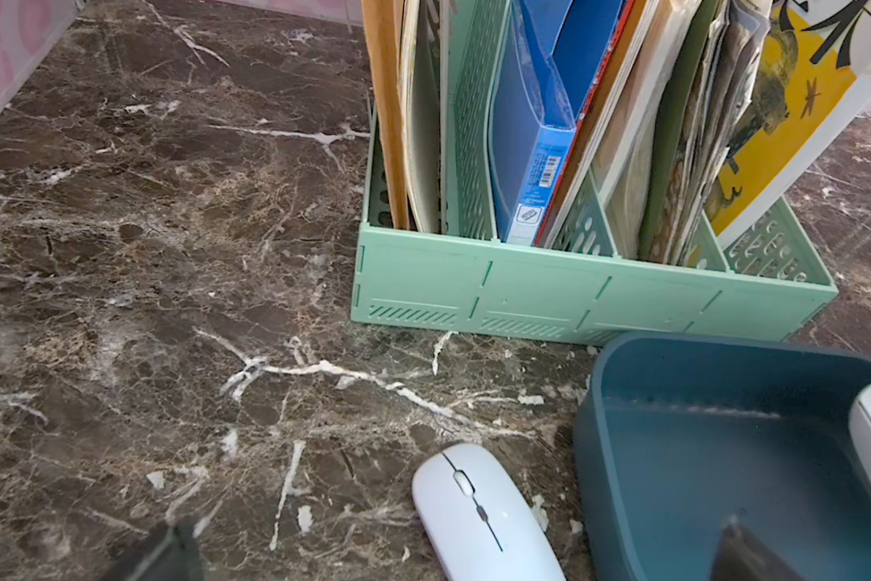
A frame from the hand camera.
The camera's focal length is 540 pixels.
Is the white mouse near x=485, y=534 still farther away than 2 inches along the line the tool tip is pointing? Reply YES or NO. YES
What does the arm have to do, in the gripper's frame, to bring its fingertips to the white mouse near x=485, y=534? Right: 1.9 centimetres, down: 16.6 centimetres, forward: 12.7 centimetres
